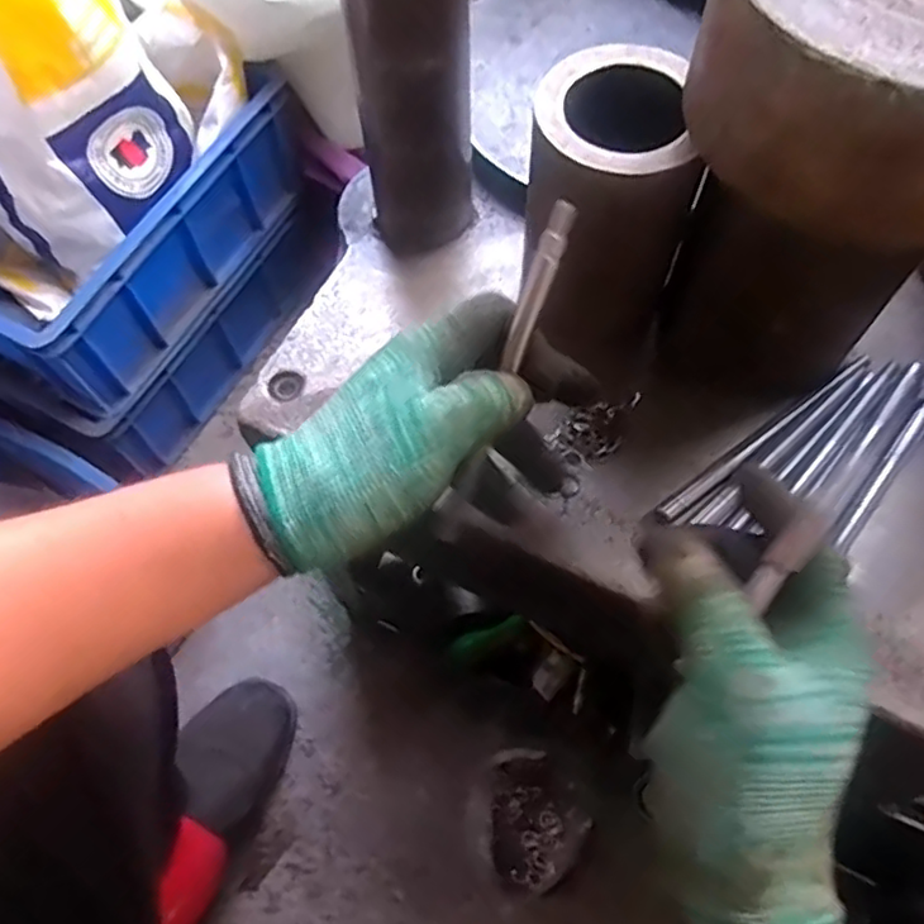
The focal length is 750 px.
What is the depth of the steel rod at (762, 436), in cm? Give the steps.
Edge pixels: (657, 520), (867, 359)
Real size ≈ 14.7 cm
Size in pixels = √((867 - 657)² + (520 - 359)²) = 265 px
Depth = focal length × real size / size in pixels = 750 × 14.7 / 265 = 41.6 cm
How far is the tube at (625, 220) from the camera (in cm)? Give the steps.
Edge pixels: (635, 45), (610, 397)
Real size ≈ 20.1 cm
Size in pixels = √((635 - 610)² + (397 - 45)²) = 353 px
Depth = focal length × real size / size in pixels = 750 × 20.1 / 353 = 42.7 cm
